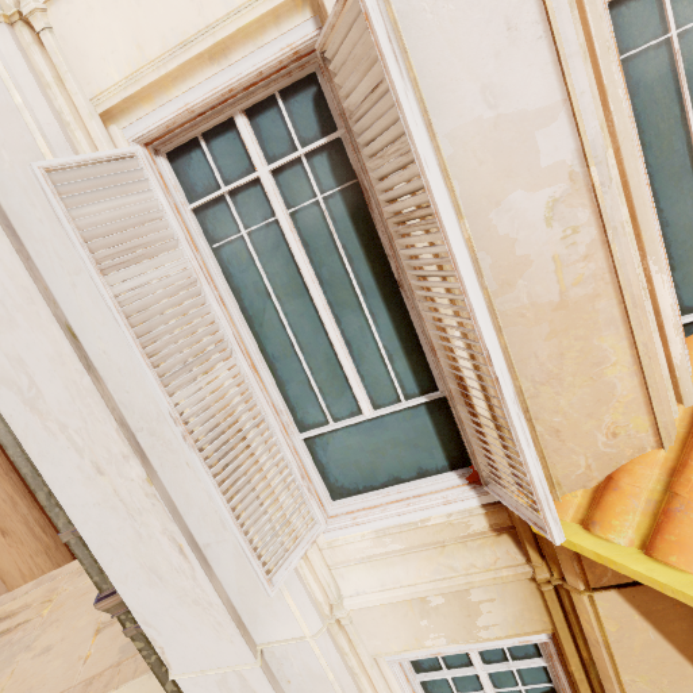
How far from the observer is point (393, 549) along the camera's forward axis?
2924 millimetres

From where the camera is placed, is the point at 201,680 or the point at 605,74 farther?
the point at 201,680

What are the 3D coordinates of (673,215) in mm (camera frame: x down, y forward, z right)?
(-664, 2286, 1630)

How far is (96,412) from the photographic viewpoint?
2.34 meters

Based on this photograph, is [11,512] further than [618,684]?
Yes

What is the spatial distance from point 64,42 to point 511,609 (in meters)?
4.06

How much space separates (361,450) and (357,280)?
1.15m

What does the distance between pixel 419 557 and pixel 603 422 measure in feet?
4.74

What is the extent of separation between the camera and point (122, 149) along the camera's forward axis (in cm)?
211

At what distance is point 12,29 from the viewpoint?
1900mm

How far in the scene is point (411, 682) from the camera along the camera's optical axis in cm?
349

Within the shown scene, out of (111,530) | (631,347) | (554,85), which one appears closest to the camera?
(554,85)

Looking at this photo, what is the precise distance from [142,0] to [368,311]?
1.89 metres

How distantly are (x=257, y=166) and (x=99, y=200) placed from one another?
32.9 inches

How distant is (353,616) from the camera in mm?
3028

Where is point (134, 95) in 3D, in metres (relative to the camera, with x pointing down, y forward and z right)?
(-1.27, 2.06, -1.07)

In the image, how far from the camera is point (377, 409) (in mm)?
2805

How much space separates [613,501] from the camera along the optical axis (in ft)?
7.20

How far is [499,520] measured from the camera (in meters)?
2.77

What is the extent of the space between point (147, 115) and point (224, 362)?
54.4 inches

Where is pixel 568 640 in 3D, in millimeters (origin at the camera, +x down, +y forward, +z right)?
(1820, 2869, 1357)

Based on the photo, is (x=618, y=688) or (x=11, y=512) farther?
(x=11, y=512)

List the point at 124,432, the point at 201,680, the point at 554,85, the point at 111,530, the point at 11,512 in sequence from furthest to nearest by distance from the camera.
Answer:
the point at 11,512 > the point at 201,680 > the point at 111,530 > the point at 124,432 > the point at 554,85
